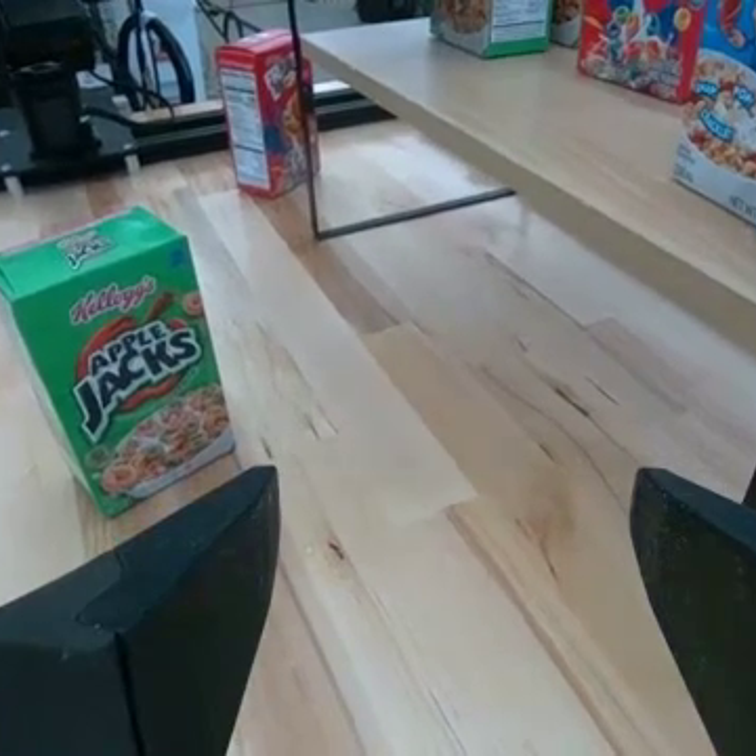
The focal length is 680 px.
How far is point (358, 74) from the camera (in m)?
0.374
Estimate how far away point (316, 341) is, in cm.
42.9
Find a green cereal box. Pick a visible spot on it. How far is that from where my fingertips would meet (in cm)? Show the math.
Where the fingertips would meet: pixel (463, 499), depth ≈ 10.9 cm
Green cereal box: pixel (97, 286), depth ≈ 26.2 cm
Ahead = object depth - fingertip depth = 26.2 - 10.9 = 15.3 cm
Right of the fingertips ≈ -12.7 cm
Down from the fingertips ≈ -5.6 cm
Straight-line distance = sqrt(ahead^2 + right^2 + down^2) = sqrt(15.3^2 + (-12.7)^2 + (-5.6)^2) = 20.7 cm
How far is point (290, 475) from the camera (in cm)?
33.8
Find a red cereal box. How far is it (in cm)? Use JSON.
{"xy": [255, 61], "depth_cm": 53.0}
